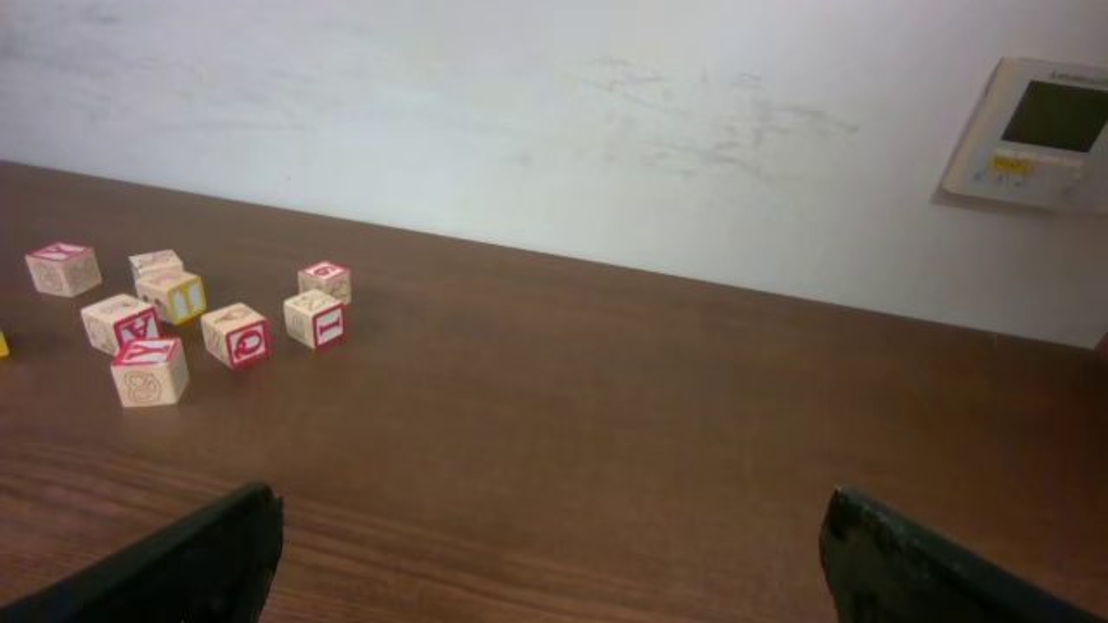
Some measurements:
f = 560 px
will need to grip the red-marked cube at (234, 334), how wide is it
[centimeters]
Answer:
4.4
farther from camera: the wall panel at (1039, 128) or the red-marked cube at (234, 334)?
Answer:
wall panel
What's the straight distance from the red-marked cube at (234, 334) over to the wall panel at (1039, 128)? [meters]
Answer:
0.706
